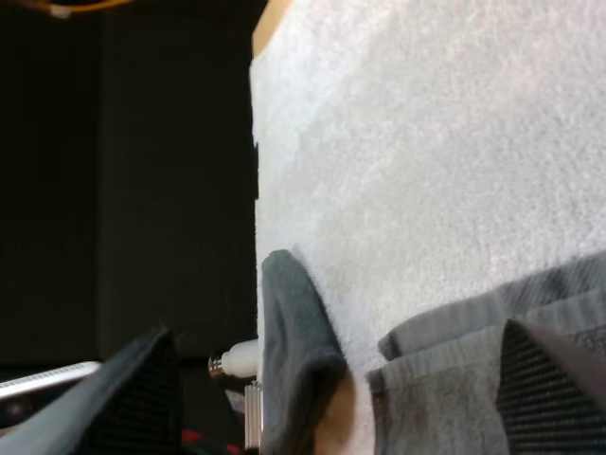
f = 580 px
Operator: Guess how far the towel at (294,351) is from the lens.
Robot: It's roughly 47.5 centimeters from the lens.
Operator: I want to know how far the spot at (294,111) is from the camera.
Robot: That's 58.0 centimeters.
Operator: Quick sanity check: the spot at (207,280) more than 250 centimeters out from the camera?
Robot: no
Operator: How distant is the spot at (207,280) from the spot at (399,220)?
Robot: The distance is about 70.8 centimeters.
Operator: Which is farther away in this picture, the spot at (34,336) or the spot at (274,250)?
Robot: The spot at (34,336) is further away.
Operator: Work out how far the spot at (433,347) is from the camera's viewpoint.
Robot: Roughly 32.8 centimeters.
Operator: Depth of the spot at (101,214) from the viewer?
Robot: That's 99.6 centimeters.
